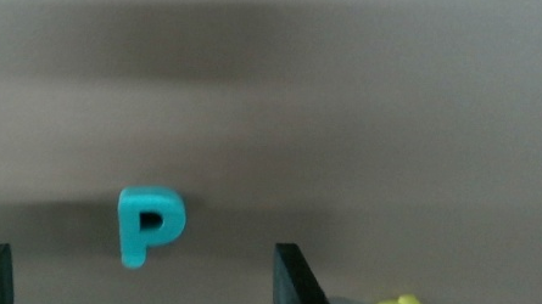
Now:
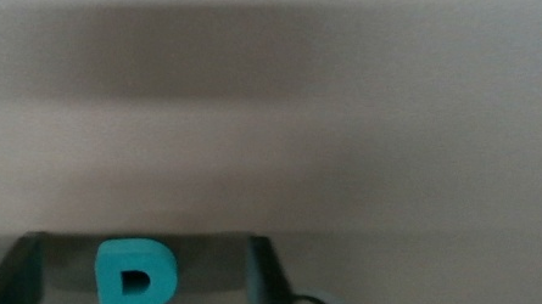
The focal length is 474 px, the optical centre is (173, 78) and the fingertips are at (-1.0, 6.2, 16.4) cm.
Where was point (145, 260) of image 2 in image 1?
[159, 203]
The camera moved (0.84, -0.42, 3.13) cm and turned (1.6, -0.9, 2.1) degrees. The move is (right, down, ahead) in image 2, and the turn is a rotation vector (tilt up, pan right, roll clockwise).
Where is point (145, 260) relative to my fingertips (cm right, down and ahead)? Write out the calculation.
In image 1: (159, 203)
Lens distortion: small
With the camera's turn undone = (159, 203) rotated by (-1.6, 0.9, -2.1) degrees = (171, 218)
Parallax in y = 218 - 260 = -42 px
Pixels from centre = 218 - 78 = 140 px
Depth = (focal length * move down - pixels from centre * move ahead) / parallax = (474 * (-0.42) - 140 * 3.13) / (-42) = (-199.08 - 438.2) / (-42) = -637.28 / (-42) = 15.2 cm
Right of the camera = (x - centre x) * depth / focal length = (145 - 173) * 15.2 / 474 = -0.9 cm
Down from the camera = (y - centre y) * depth / focal length = (260 - 78) * 15.2 / 474 = 5.8 cm
Offset = (right, down, depth) - fingertips = (-0.9, 5.8, 15.2) - (-1.0, 6.2, 16.4) = (0.1, -0.4, -1.2) cm
If I closed now, would that point be between the fingertips? yes
